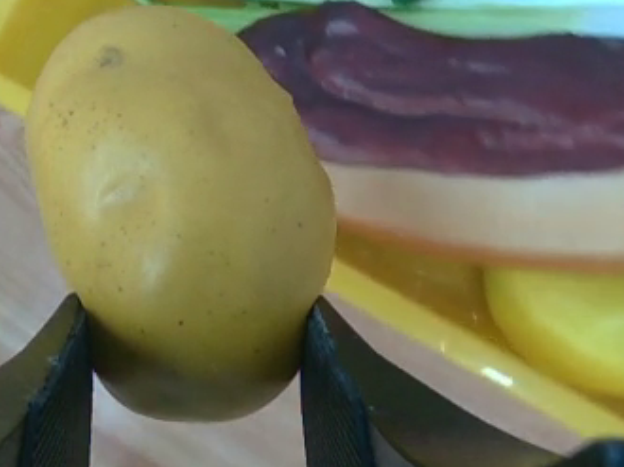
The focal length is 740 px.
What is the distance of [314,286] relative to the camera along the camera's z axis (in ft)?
0.448

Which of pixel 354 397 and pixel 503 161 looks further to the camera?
pixel 503 161

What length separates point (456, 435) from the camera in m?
0.081

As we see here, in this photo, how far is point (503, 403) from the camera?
32.7 cm

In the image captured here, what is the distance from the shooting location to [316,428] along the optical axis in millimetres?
108

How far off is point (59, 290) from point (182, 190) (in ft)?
0.805

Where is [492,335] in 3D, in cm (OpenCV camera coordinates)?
(7.1, 4.1, 30.6)

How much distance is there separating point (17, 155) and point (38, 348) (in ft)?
0.881

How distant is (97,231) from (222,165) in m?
0.024

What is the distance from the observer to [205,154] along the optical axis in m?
0.121

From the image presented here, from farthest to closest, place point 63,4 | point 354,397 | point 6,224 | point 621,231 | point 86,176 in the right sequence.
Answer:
point 6,224 → point 63,4 → point 621,231 → point 86,176 → point 354,397

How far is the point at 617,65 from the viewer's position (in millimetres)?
254

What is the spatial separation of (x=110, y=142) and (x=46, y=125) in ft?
0.057

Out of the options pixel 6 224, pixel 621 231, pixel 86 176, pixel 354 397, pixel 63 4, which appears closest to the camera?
pixel 354 397

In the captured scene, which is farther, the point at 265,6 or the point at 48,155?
the point at 265,6

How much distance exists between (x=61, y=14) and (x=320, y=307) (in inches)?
9.48

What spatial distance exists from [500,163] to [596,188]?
30mm

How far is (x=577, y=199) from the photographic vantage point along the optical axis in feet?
0.817

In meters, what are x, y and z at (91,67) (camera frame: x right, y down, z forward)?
(-0.040, -0.030, 0.129)

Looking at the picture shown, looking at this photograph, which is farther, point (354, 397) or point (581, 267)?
point (581, 267)

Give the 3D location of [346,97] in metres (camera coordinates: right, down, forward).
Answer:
(0.012, -0.050, 0.275)

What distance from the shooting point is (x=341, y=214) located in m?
0.269

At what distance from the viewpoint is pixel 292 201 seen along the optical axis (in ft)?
0.426
